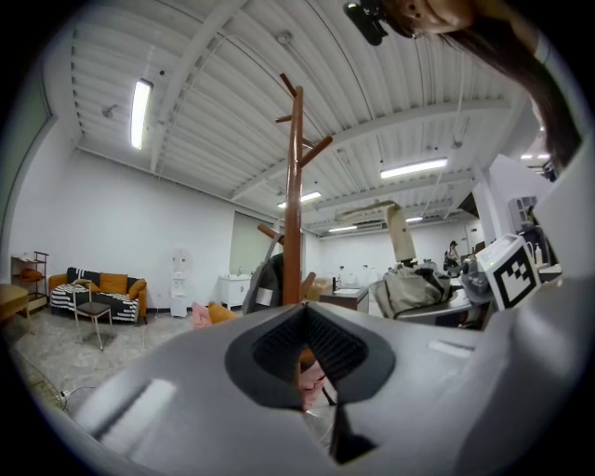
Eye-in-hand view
Query: Tell me which of the pole at (296, 187) and point (347, 160) sits nearer to the lens. Answer in a sentence.
Result: When the pole at (296, 187) and point (347, 160) are compared by distance to the camera, the closer is the pole at (296, 187).
Query: Give the depth of point (272, 175) relative to the camera. Answer in a sentence.
Result: Point (272, 175) lies at roughly 7.6 ft from the camera.
Query: Quick one: point (173, 258) or point (274, 278), which is farther out from the camera? Answer in a sentence.
Result: From the camera's viewpoint, the farther of point (274, 278) and point (173, 258) is point (173, 258).
Query: depth of point (239, 164)
Answer in a sentence.
Result: The range from the camera to point (239, 164) is 7.4 ft.
Query: Find the distance between point (396, 172) and the camera. Answer in a sentence.
Result: The distance from the camera to point (396, 172) comes out to 6.1 ft.
